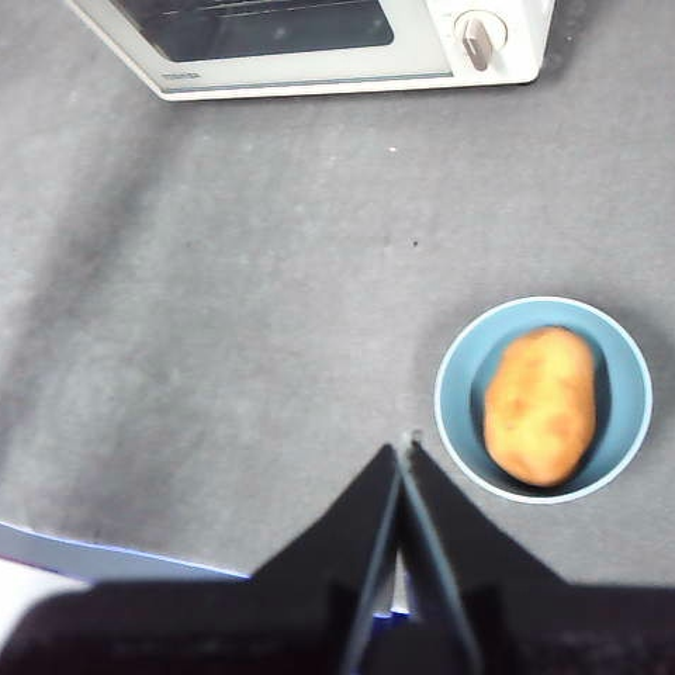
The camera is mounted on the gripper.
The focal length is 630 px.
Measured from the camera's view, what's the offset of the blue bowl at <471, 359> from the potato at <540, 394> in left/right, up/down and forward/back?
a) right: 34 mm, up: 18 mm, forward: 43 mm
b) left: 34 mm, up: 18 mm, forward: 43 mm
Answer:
b)
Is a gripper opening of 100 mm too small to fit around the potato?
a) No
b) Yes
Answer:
a)
